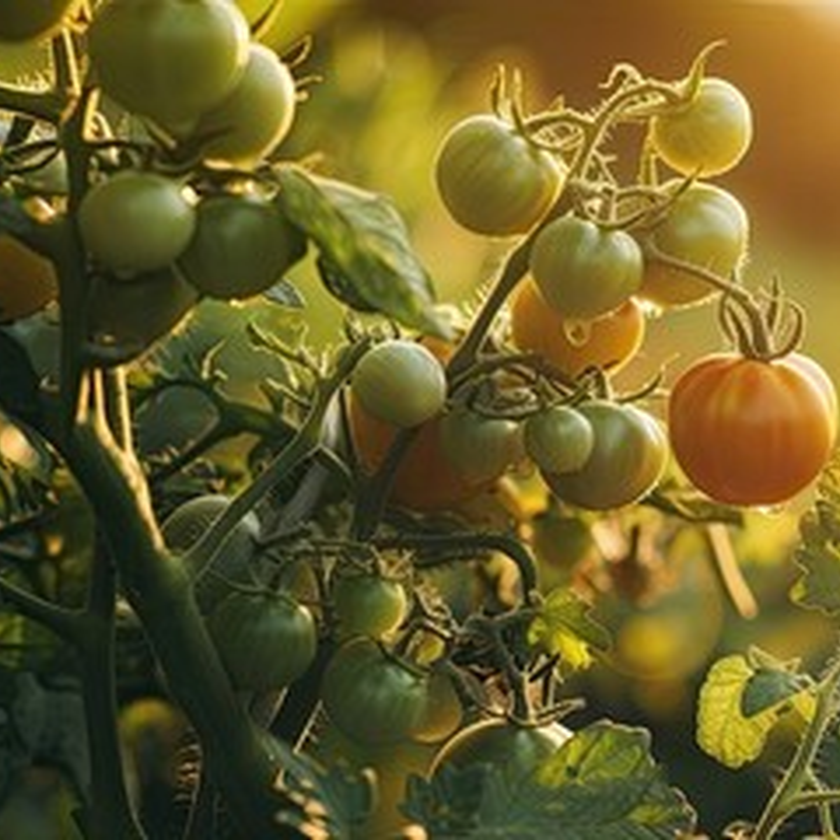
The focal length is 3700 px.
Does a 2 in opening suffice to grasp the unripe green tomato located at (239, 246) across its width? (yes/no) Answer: yes
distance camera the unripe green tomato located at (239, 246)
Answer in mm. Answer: about 1027 mm
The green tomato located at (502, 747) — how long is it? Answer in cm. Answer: about 4.2 cm
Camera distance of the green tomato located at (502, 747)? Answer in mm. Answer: about 1136 mm
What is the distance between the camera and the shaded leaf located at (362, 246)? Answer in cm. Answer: about 101.3 cm
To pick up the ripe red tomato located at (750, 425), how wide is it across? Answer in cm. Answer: about 5.0 cm
